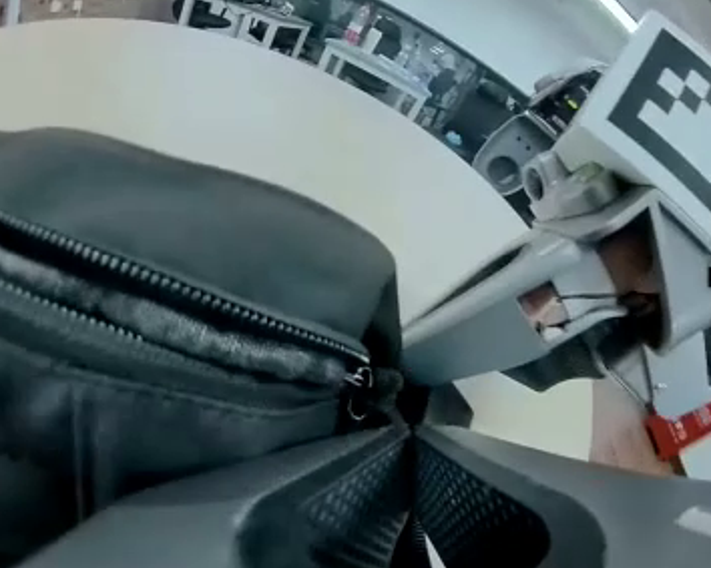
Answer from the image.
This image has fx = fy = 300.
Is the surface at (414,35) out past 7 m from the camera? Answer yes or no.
No.

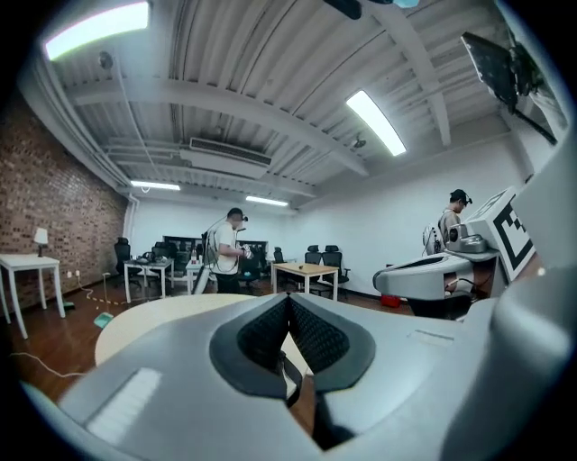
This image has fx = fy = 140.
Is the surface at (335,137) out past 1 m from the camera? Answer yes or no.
Yes.

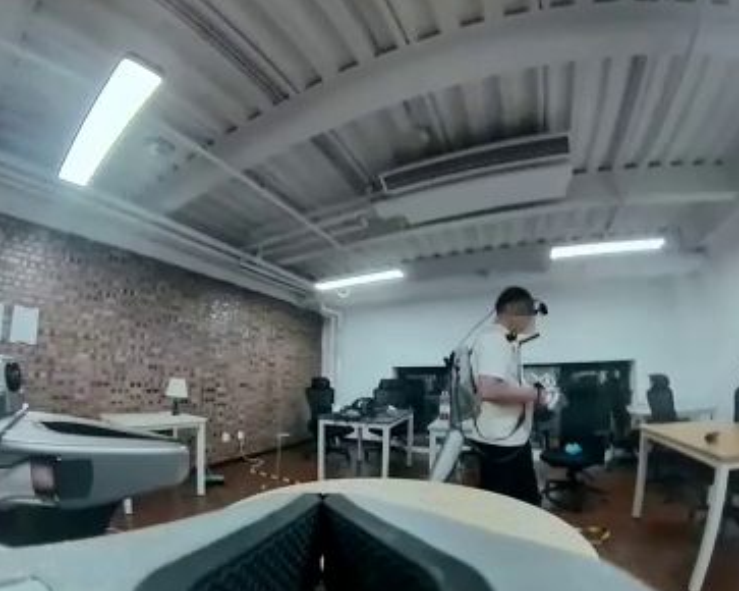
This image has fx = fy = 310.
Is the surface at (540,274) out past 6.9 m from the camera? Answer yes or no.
No.

